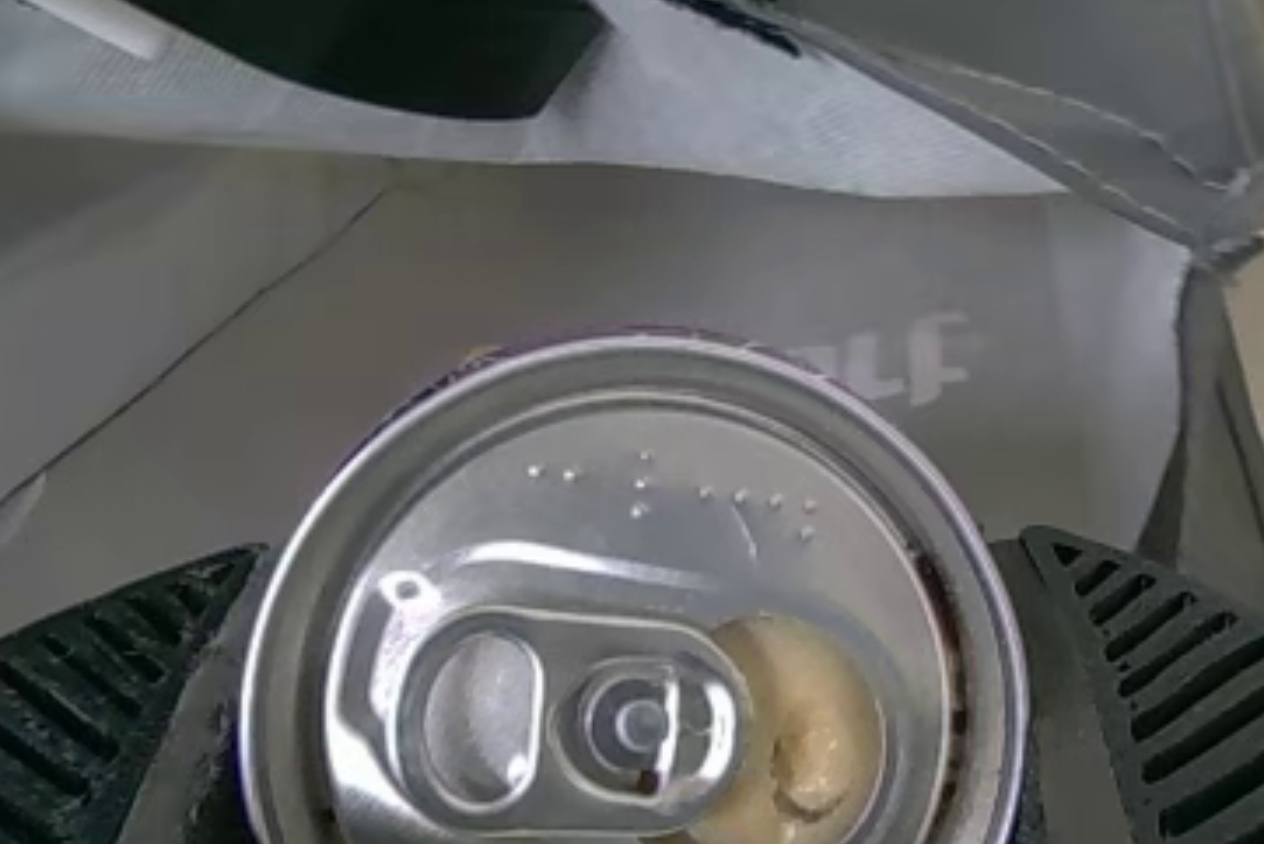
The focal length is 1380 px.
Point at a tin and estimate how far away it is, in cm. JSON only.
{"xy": [632, 723], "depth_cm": 9.6}
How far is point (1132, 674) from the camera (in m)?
0.10
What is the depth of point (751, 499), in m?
0.10
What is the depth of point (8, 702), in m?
0.09
